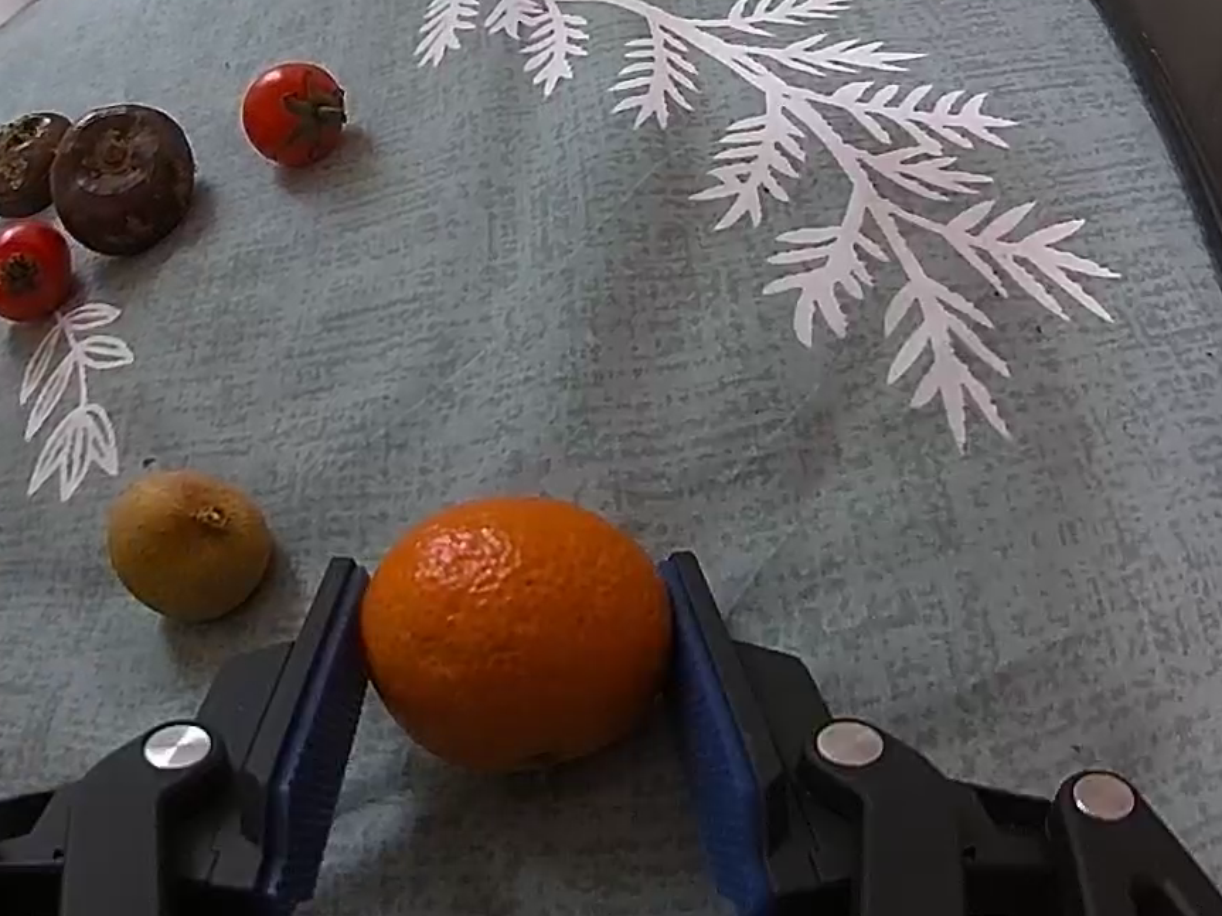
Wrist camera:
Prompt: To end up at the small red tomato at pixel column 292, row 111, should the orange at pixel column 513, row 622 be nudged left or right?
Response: left

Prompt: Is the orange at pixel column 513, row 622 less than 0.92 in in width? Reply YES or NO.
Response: NO

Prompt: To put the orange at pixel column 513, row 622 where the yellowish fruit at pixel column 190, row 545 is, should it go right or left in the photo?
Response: left

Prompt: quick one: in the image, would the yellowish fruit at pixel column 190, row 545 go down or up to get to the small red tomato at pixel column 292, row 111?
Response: up

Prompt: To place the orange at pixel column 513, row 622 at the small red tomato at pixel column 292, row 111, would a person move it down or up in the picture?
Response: up

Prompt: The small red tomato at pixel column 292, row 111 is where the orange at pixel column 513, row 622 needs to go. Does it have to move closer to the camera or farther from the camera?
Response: farther

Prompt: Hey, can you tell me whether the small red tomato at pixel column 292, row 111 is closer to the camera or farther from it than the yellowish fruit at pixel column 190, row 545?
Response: farther

